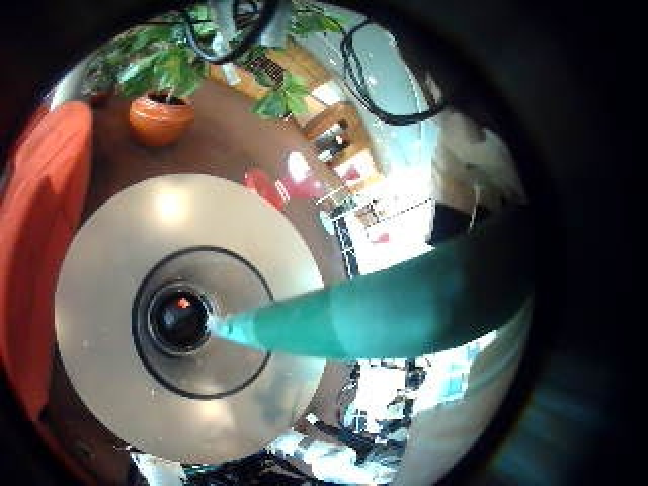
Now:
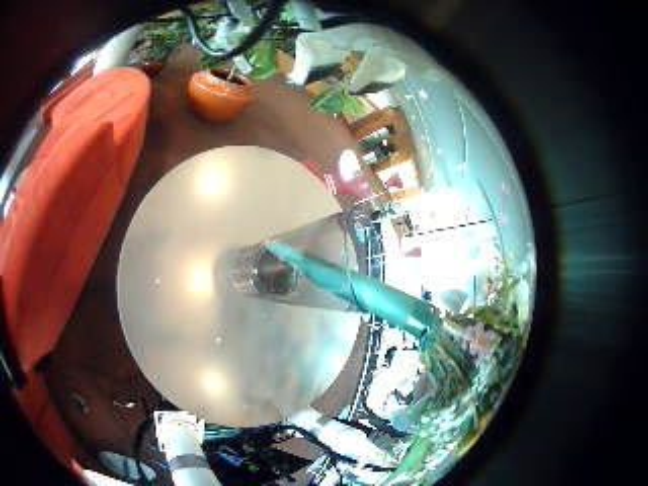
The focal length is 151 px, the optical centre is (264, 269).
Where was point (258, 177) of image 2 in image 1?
[171, 208]
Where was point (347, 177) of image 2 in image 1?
[299, 178]
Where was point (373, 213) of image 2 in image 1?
[335, 209]
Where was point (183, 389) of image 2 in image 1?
[139, 434]
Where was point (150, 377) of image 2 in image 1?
[110, 424]
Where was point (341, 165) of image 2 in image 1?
[289, 168]
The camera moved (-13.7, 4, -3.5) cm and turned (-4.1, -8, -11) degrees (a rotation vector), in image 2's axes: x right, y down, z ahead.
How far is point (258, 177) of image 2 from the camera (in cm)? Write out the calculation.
Same point in image 1: (171, 208)
Lens distortion: too large to triangulate
Depth ≈ 38.4 cm
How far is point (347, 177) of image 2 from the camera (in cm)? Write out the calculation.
Same point in image 1: (299, 178)
Lens distortion: too large to triangulate
Depth ≈ 111.0 cm
